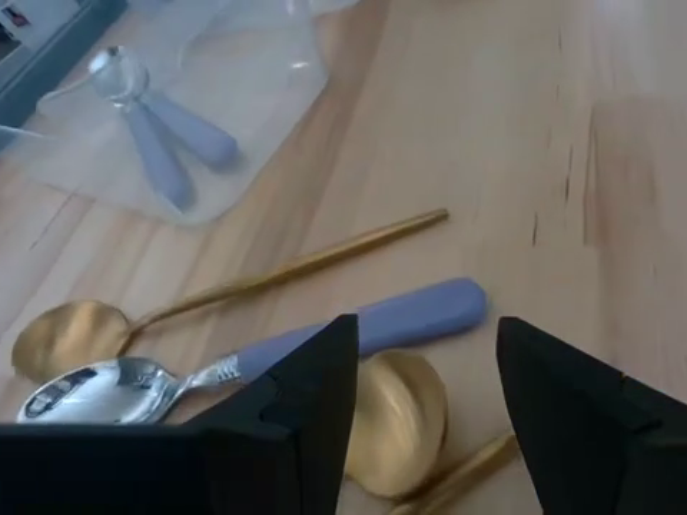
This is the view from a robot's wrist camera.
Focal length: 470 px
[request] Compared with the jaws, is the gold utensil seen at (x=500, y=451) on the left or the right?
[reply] right
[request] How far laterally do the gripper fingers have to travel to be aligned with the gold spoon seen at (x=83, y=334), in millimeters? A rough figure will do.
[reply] 133 mm left
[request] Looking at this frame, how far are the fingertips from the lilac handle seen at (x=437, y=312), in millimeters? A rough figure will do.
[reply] 46 mm
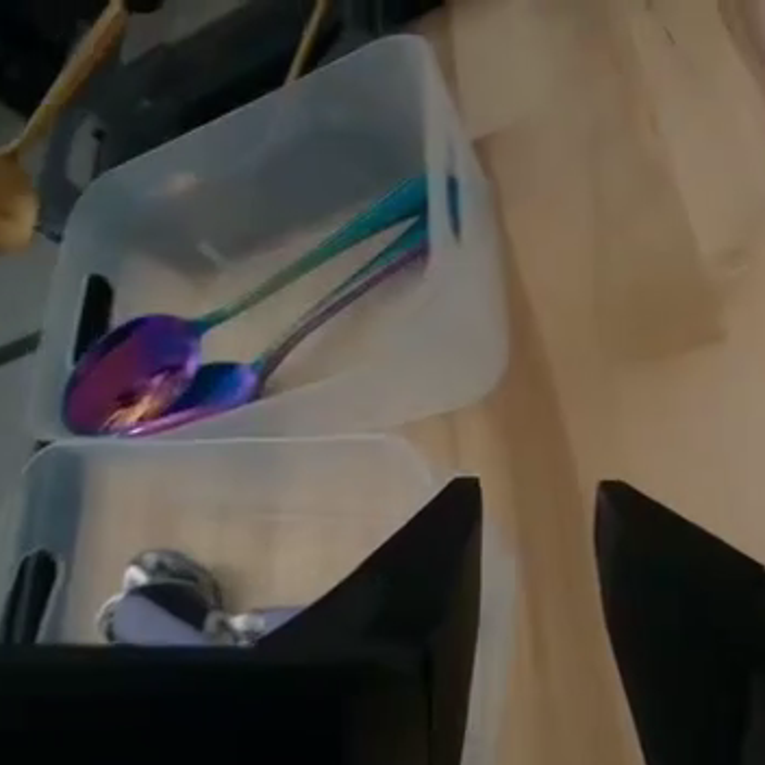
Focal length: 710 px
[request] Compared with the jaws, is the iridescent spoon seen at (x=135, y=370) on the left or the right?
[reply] left
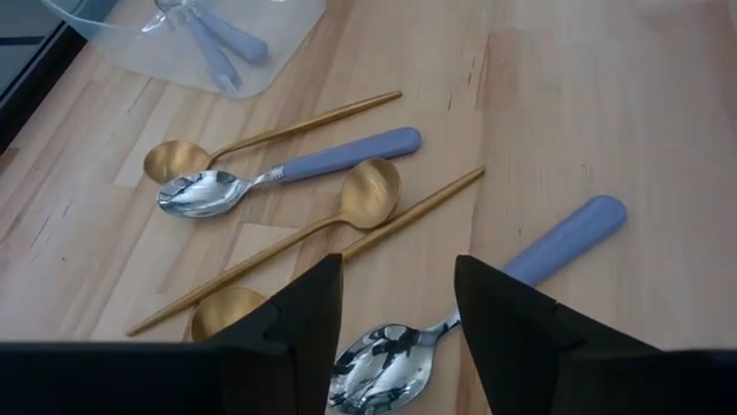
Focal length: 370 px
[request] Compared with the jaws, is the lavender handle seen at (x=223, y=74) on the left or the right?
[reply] left
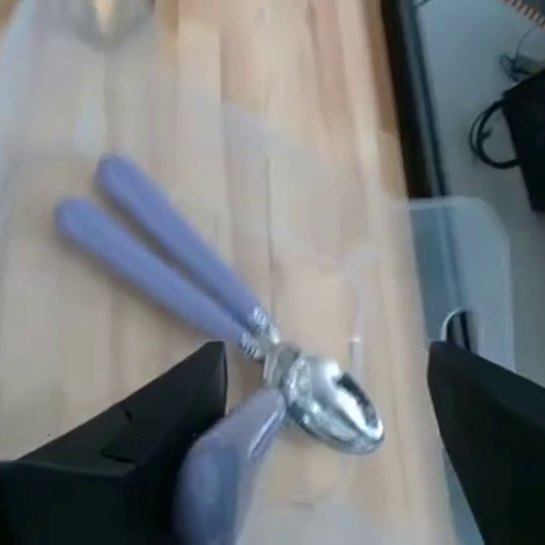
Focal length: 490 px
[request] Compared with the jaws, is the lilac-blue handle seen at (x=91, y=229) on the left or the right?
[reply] left
